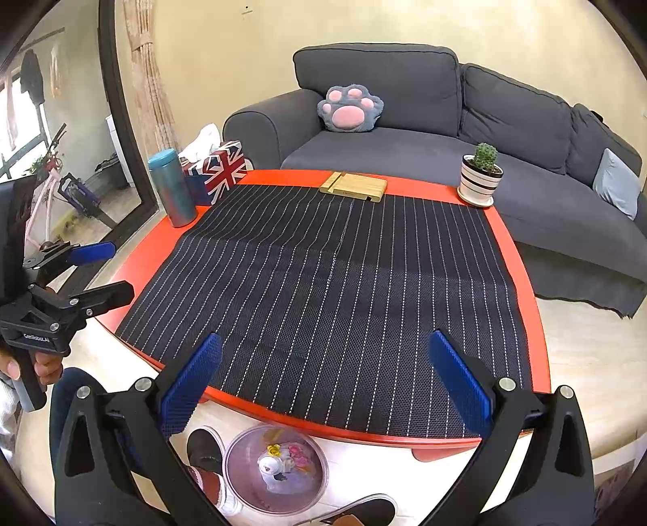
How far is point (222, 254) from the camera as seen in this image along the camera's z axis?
1.241 feet

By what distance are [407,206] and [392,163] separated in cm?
30.6

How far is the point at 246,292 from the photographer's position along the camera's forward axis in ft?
1.06

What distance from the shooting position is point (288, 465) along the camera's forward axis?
1.521 feet

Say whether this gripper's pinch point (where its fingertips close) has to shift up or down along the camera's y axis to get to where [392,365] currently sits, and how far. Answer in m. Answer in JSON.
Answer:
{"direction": "down", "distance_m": 0.072}

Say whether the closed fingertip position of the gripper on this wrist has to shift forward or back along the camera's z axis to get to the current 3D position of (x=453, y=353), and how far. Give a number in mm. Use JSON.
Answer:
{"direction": "back", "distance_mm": 46}

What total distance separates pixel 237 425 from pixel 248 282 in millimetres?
524

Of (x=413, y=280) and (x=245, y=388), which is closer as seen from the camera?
(x=245, y=388)

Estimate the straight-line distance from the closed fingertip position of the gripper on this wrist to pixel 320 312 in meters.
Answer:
0.17

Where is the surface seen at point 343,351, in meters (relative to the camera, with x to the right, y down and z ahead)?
(0.022, 0.096, 0.258)

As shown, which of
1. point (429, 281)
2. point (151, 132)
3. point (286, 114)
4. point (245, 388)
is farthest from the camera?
point (151, 132)

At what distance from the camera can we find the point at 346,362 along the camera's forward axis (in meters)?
0.25

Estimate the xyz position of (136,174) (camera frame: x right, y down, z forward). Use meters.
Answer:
(-1.217, -0.572, 1.215)

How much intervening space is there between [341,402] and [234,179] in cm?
53.6

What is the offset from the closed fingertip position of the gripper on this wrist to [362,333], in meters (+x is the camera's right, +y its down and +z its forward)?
(0.044, 0.044, 0.143)

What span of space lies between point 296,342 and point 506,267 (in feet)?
1.12

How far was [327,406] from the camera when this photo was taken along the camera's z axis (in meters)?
0.21

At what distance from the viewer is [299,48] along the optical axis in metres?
0.90

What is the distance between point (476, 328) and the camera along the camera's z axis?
257 millimetres

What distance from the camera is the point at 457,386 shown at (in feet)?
0.25

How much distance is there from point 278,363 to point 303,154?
69.9 cm

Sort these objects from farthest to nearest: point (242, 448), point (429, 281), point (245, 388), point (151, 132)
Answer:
1. point (151, 132)
2. point (242, 448)
3. point (429, 281)
4. point (245, 388)

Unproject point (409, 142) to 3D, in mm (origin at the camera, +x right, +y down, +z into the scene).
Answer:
(330, -460, 840)

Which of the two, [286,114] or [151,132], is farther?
[151,132]

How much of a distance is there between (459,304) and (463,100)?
1.08m

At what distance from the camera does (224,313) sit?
300 millimetres

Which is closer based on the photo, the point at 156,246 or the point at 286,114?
the point at 156,246
